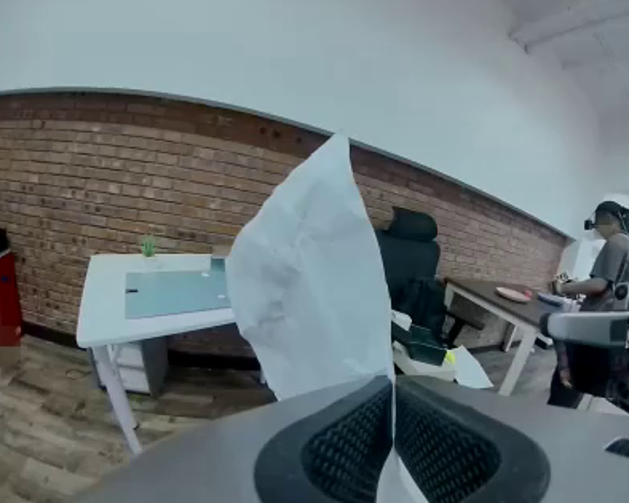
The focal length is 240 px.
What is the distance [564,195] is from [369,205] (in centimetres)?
206.8

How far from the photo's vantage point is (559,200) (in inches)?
58.88

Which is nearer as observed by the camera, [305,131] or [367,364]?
[367,364]

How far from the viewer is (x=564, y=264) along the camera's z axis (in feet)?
6.05

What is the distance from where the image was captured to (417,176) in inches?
54.52

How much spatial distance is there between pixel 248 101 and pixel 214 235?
0.67 m

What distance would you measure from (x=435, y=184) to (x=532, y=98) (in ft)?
4.01

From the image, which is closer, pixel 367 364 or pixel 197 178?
pixel 367 364

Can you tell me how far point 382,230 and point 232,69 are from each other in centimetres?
107.1

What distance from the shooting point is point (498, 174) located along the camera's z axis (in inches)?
52.45

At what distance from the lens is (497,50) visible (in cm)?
111.1

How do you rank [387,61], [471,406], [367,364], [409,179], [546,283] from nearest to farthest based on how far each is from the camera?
[471,406]
[367,364]
[387,61]
[409,179]
[546,283]

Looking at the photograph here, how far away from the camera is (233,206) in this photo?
1264mm

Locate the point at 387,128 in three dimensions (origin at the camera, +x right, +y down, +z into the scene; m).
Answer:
(0.356, -0.664, 1.168)

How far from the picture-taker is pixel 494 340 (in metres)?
1.88

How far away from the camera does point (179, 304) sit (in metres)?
0.63

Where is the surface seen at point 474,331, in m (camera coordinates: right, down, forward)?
(1.412, 0.739, 1.778)
